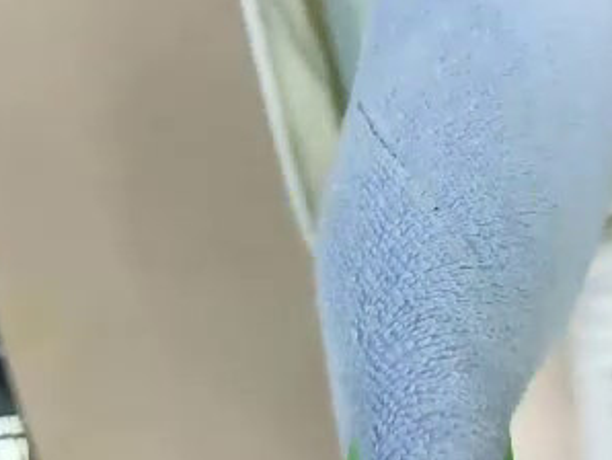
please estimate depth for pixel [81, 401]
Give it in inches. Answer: 21.7 in
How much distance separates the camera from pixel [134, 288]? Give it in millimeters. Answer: 533 mm
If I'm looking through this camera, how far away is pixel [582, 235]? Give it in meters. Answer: 0.129 m
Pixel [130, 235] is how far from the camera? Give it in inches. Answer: 20.8 in
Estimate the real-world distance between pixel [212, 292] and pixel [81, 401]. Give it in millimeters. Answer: 143 mm
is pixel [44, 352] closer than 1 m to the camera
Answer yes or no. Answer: Yes
